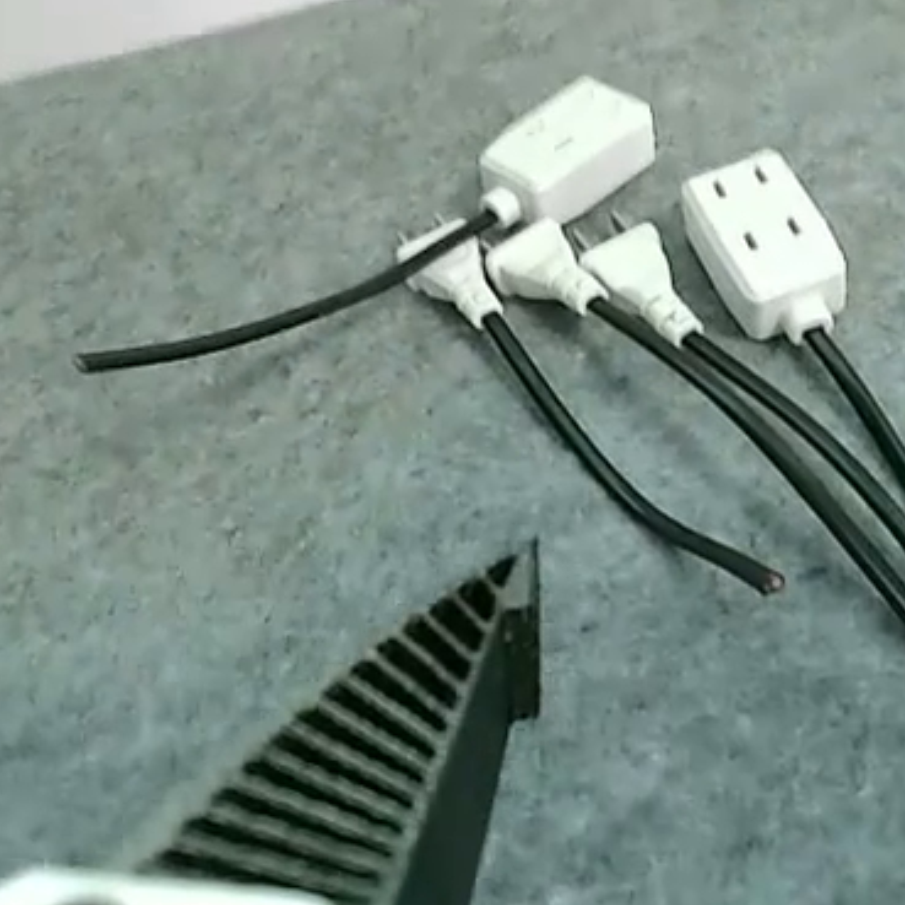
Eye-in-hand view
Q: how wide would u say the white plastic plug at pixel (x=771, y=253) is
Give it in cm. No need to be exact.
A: Maybe 3 cm.
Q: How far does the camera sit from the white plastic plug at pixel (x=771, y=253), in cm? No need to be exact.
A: It's 28 cm away.
